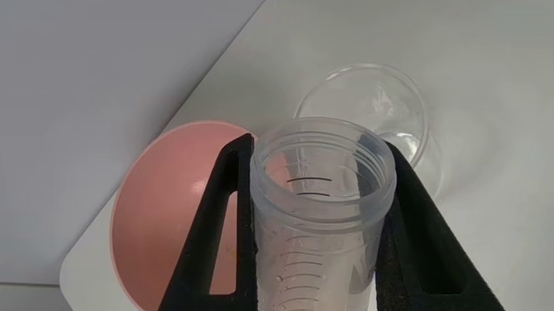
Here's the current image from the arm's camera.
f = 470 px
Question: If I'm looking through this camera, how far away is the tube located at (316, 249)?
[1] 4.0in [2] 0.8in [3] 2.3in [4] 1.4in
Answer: [1] 4.0in

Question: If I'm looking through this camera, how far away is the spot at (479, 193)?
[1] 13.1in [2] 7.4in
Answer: [1] 13.1in

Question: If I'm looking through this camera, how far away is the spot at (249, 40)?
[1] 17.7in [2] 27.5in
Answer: [1] 17.7in

